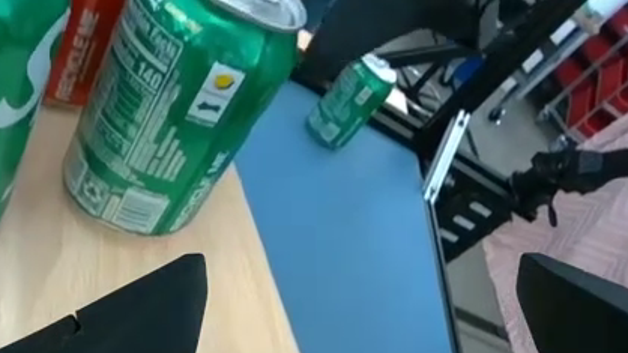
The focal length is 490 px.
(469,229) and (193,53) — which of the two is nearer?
(193,53)

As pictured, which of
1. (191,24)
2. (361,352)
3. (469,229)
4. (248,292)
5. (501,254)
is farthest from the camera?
(501,254)

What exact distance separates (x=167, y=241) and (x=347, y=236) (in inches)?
14.56

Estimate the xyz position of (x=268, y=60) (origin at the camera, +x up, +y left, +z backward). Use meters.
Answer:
(0.042, 0.017, -0.181)

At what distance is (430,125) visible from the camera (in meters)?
0.838

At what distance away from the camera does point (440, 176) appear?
790 mm

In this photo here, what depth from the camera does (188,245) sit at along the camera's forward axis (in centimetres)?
27.9

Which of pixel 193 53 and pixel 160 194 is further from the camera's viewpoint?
pixel 160 194

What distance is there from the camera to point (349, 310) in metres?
0.540

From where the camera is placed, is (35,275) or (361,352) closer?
(35,275)

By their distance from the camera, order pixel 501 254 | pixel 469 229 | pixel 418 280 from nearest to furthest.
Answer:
pixel 418 280, pixel 469 229, pixel 501 254

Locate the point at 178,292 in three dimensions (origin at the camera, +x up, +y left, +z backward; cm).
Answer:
(-2.1, 2.5, -8.9)

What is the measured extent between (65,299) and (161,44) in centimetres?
12.7

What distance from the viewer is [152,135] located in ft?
0.627

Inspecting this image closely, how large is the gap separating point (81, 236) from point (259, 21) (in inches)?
5.82

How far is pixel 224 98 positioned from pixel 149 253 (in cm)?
11.8

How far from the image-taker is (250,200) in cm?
55.2

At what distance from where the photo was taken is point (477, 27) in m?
0.253

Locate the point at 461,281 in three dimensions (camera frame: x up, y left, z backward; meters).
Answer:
(-0.571, -0.800, -2.605)

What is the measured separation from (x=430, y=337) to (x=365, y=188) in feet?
0.763

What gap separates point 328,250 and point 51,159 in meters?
0.367

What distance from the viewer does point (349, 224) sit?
2.090ft

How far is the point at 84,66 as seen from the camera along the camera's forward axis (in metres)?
0.251
